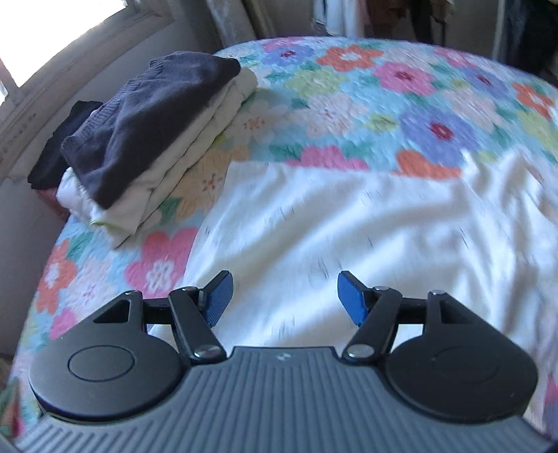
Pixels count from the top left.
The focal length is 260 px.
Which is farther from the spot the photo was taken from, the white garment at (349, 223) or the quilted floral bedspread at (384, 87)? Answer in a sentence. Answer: Of the pair the white garment at (349, 223) and the quilted floral bedspread at (384, 87), the one farther out is the quilted floral bedspread.
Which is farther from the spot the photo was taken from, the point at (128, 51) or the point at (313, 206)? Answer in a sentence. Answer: Of the pair the point at (128, 51) and the point at (313, 206), the one farther out is the point at (128, 51).
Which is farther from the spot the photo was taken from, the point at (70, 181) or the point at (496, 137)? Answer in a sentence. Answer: Of the pair the point at (70, 181) and the point at (496, 137), the one farther out is the point at (70, 181).
